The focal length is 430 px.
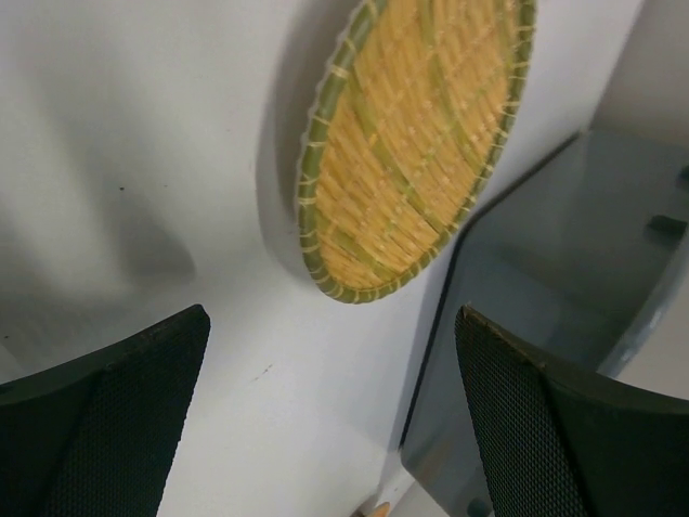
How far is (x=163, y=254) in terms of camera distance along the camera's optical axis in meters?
0.137

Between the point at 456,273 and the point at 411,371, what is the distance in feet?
0.434

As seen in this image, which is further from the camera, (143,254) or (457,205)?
(457,205)

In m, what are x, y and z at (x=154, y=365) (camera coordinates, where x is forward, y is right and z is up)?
(0.108, -0.048, -0.027)

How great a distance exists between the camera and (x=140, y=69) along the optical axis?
10.5 cm

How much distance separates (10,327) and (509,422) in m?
0.129

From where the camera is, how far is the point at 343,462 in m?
0.417

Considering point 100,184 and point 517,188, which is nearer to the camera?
point 100,184

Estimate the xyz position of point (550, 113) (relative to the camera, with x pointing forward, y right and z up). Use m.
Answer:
(0.376, 0.183, 0.129)

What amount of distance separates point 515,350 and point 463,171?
174mm

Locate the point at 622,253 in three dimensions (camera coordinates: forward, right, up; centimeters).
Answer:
(30.0, 19.8, 0.4)

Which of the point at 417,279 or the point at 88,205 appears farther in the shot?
the point at 417,279

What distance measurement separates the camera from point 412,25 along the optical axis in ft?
0.538

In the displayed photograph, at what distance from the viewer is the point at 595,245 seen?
31.1 centimetres

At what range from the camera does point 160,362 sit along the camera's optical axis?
0.365ft

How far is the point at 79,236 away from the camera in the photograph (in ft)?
0.373

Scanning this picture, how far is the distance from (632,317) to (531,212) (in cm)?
11.8

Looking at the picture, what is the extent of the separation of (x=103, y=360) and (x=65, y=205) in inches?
1.65

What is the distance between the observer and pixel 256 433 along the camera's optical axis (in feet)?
0.807

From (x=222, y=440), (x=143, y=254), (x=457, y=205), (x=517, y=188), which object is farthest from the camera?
(x=517, y=188)

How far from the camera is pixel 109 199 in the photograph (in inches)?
4.55

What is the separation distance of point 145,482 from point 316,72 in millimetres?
135

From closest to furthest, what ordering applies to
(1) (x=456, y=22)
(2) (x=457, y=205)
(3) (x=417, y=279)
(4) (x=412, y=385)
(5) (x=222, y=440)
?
(1) (x=456, y=22) < (5) (x=222, y=440) < (2) (x=457, y=205) < (3) (x=417, y=279) < (4) (x=412, y=385)
